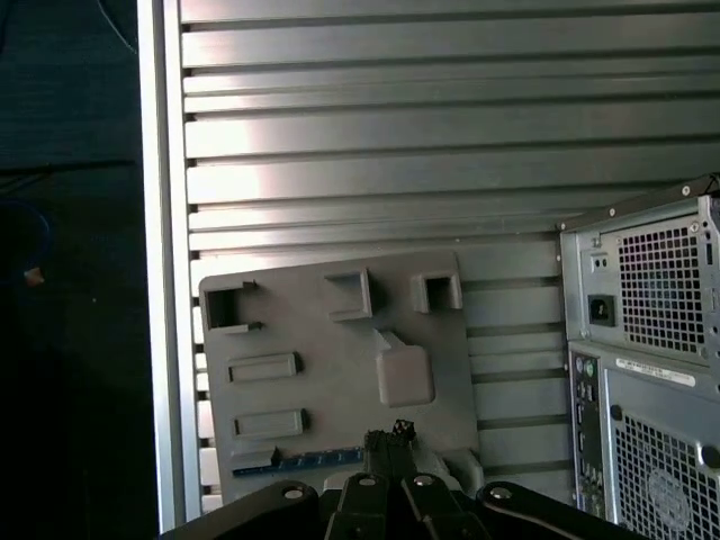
Taking pixel (648, 224) as the closer one, how much farther is pixel (151, 440)? No need to be exact.
0.87 metres

Tell me how far into the scene pixel (385, 473) sits, measured from the camera. No need to be exact.
0.14 metres

Is pixel (510, 160) out past 0.29 metres from the camera? True or false?
True

Camera-to-pixel (389, 285) range? No need to be exact.
0.37 metres

Tell me the depth offset from pixel (576, 333) to pixel (56, 97). No need to be exact.
0.84 metres

What's the length of the vector from pixel (151, 440) to pixel (389, 285)? No need to be exact.
1.05 metres

